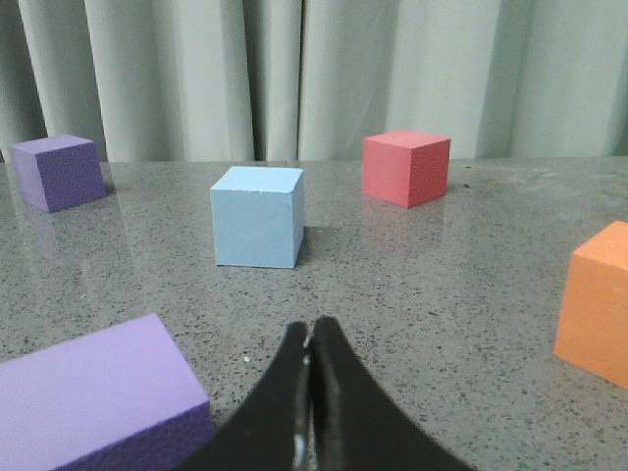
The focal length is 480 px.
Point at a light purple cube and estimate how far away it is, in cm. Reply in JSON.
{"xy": [110, 399], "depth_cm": 15.5}
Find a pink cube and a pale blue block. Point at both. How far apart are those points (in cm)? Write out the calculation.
Pink cube: at (406, 162), depth ≈ 45.2 cm
Pale blue block: at (256, 200), depth ≈ 34.3 cm
Gap across the image ≈ 13.5 cm
Depth gap = 45.2 − 34.3 = 10.9 cm
Straight-line distance = √(gap across the image² + depth gap²) = √(13.5² + 10.9²) = 17.4 cm
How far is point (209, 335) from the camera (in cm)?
28.6
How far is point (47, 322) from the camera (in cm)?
30.3
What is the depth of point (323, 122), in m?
0.62
